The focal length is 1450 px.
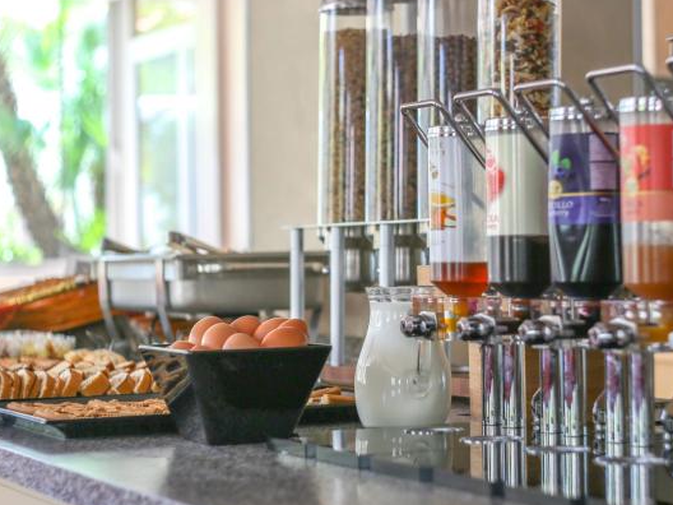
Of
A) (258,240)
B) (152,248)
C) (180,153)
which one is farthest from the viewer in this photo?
(180,153)

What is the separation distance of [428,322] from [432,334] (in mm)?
14

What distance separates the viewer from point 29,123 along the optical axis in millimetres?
9292

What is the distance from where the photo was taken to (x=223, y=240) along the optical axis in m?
9.02

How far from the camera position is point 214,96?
8.96m

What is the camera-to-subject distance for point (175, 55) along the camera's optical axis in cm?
941

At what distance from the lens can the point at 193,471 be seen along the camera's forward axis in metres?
1.36

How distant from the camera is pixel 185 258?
2632 mm

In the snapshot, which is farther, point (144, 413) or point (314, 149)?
point (314, 149)

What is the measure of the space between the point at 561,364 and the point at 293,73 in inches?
84.9

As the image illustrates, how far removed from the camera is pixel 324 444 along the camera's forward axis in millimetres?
1432

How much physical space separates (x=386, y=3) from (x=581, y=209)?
36.6 inches

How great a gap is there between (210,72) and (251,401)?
24.9ft

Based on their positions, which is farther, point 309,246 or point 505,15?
point 309,246

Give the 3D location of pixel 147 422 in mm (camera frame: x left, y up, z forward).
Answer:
(219, -198, 1686)

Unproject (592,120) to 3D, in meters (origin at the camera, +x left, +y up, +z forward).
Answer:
(-0.23, 0.12, 1.28)

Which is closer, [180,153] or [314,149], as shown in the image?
[314,149]

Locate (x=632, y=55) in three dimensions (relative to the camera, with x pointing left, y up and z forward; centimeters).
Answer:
(-64, 42, 310)

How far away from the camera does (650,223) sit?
3.91ft

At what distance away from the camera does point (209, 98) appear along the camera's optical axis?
9017 mm

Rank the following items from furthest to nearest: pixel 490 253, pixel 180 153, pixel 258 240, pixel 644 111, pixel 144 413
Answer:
pixel 180 153 > pixel 258 240 > pixel 144 413 > pixel 490 253 > pixel 644 111

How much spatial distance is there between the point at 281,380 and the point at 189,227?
7.83 metres

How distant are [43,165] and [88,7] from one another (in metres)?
1.08
